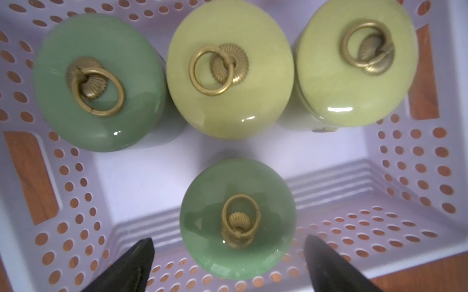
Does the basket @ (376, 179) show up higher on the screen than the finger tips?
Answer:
Yes.
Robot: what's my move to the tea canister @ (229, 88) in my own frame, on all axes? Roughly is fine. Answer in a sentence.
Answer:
The fingertips will meet the tea canister @ (229, 88) after a gripper-frame move of 0 centimeters to the left, 7 centimeters up and 4 centimeters forward.
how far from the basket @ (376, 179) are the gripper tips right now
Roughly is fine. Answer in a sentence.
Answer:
The gap between the jaw tips and the basket @ (376, 179) is about 20 centimeters.
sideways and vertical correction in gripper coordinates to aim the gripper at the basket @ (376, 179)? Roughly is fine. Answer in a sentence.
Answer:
To line the gripper up with the basket @ (376, 179) in its own frame, it should move 17 centimeters to the right and 3 centimeters down.
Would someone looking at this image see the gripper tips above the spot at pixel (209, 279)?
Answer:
Yes.
